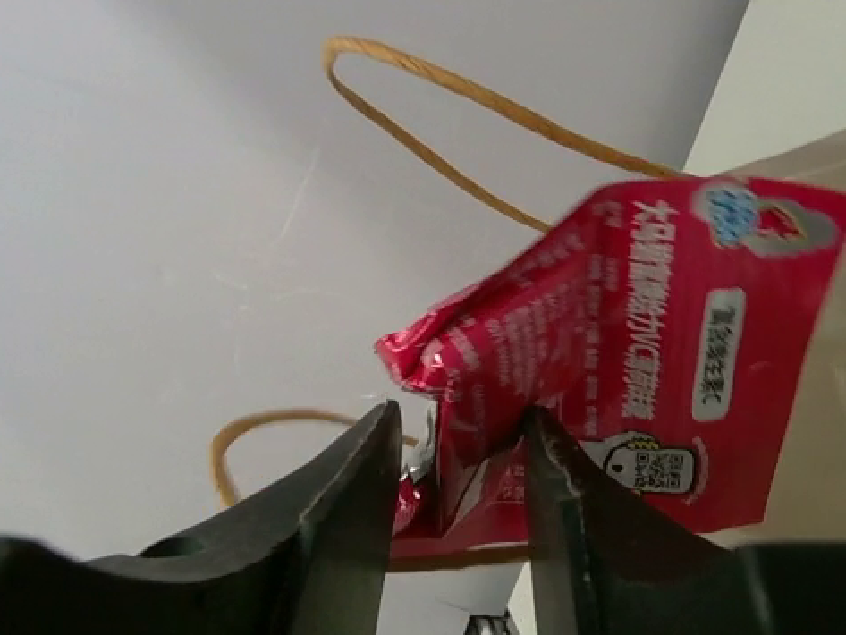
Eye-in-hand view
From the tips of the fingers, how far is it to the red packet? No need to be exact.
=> 45 millimetres
